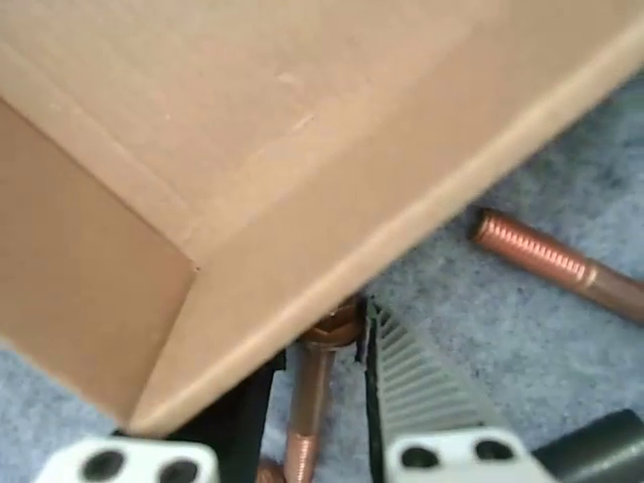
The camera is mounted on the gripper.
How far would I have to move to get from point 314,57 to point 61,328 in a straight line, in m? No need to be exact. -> 0.07 meters
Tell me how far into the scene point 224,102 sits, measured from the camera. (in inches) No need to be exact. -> 4 inches
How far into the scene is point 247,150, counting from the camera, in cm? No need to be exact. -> 11 centimeters
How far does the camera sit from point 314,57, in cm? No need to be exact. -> 10 centimeters
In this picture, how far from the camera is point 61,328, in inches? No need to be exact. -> 3 inches
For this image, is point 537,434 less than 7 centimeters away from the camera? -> no
